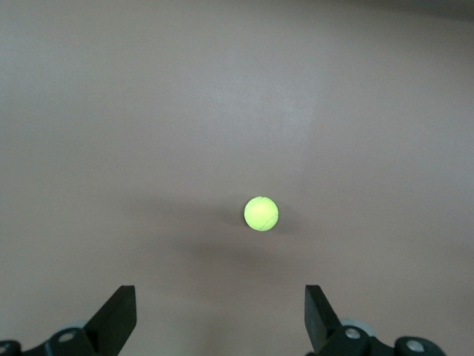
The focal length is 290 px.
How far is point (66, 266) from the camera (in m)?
0.605
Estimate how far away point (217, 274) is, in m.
0.603
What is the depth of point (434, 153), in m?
0.564
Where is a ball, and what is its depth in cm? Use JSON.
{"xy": [261, 213], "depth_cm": 53.6}
